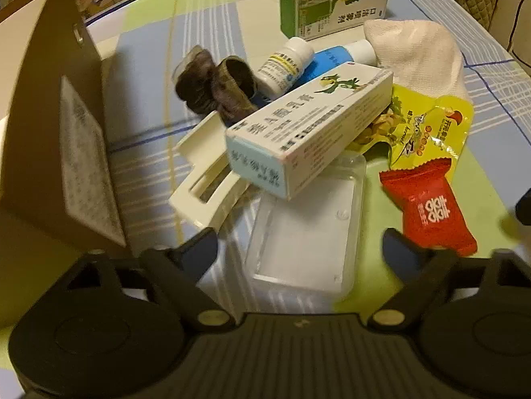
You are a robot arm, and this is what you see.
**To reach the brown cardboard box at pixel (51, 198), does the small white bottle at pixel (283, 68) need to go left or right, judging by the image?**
Left.

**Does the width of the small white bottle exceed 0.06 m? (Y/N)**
N.

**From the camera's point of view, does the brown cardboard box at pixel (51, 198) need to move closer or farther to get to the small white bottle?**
Farther.

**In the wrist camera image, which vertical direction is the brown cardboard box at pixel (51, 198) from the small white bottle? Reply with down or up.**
Down.

